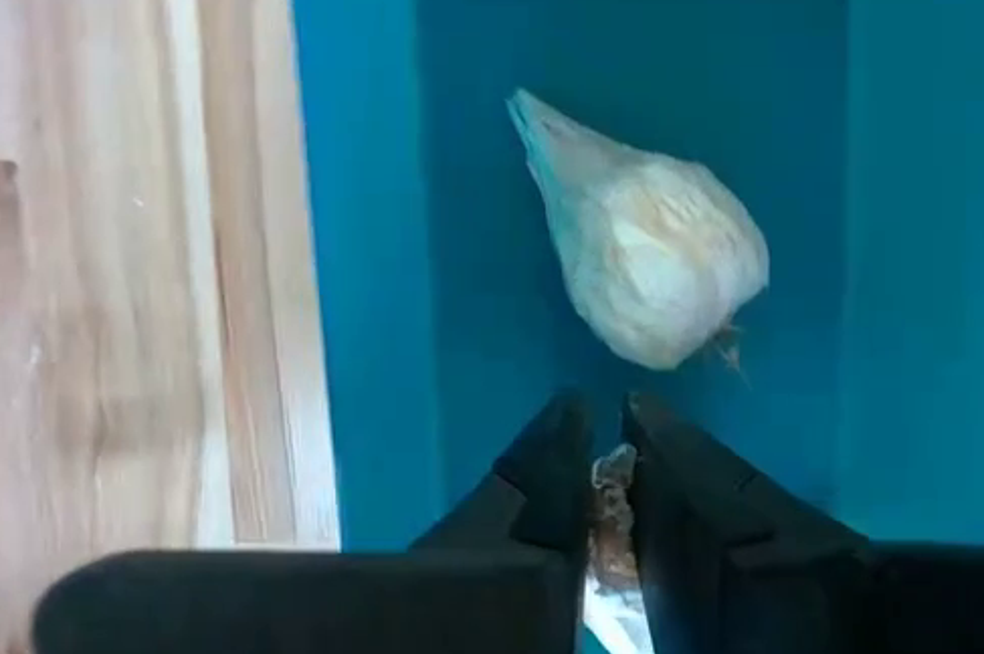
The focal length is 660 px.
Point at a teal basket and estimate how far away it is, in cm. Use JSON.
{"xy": [883, 77], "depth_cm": 16.0}
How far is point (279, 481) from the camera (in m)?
0.166
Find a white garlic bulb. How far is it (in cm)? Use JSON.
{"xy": [659, 241], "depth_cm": 12.2}
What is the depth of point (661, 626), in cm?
7.8
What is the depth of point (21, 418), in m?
0.159
